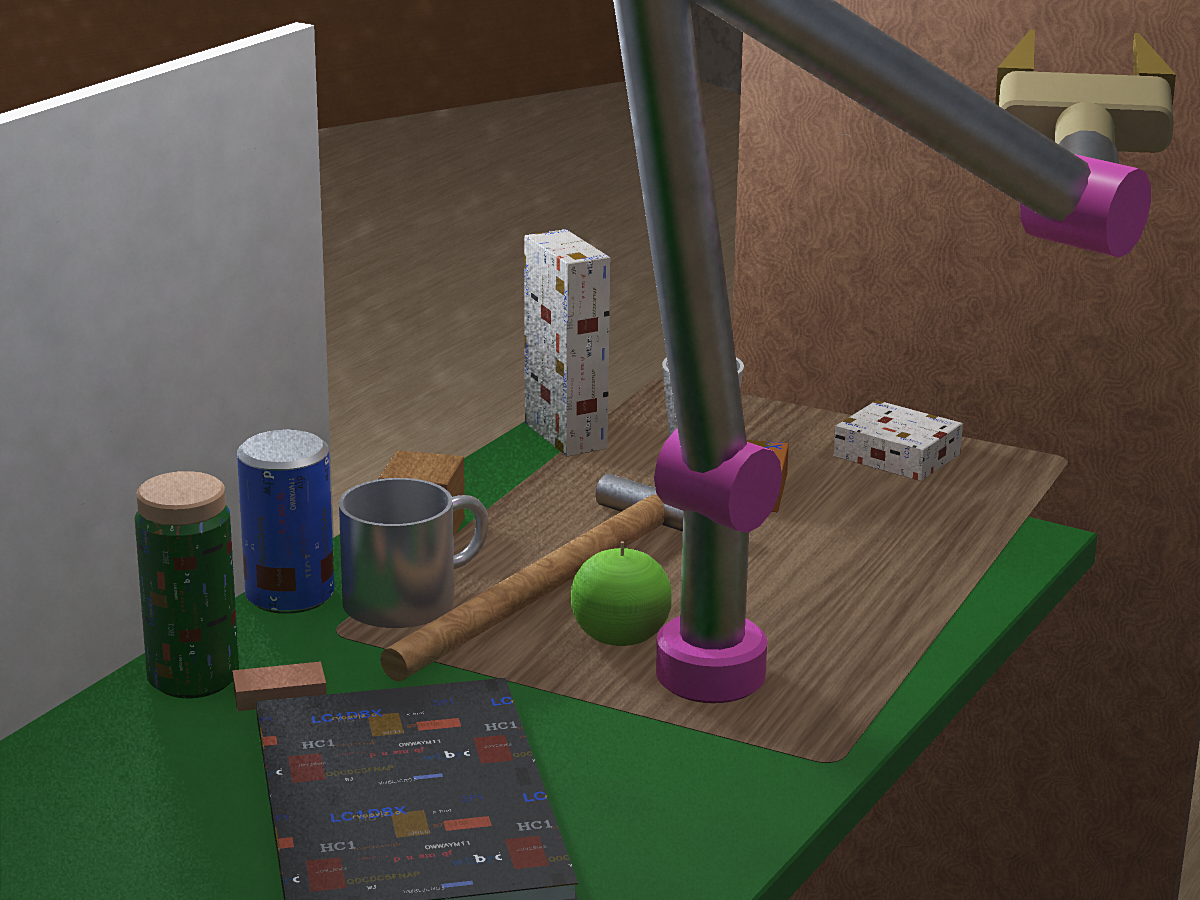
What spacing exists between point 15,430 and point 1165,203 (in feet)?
3.386

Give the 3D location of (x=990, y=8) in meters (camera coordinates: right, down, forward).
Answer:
(0.358, -0.405, 2.089)

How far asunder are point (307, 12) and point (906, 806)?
3.421 m

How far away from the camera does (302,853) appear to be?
1.363 metres

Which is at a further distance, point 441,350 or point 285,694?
point 441,350

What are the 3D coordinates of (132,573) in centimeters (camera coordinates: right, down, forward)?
(-41.2, 10.9, 200.8)

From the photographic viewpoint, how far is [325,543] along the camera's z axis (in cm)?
166.3

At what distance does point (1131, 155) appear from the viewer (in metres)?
2.067

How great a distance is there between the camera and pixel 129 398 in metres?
1.953

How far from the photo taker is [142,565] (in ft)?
4.994

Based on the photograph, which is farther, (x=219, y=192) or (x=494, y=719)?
(x=219, y=192)

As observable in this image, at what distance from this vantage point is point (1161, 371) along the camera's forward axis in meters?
2.124

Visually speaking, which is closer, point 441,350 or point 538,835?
point 538,835

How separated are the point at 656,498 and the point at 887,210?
54.9cm

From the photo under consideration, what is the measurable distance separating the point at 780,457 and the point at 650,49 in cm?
60.0

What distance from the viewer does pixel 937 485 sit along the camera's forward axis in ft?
6.199

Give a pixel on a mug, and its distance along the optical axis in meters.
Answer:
(402, 556), 1.628 meters

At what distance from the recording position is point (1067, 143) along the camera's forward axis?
1525 mm
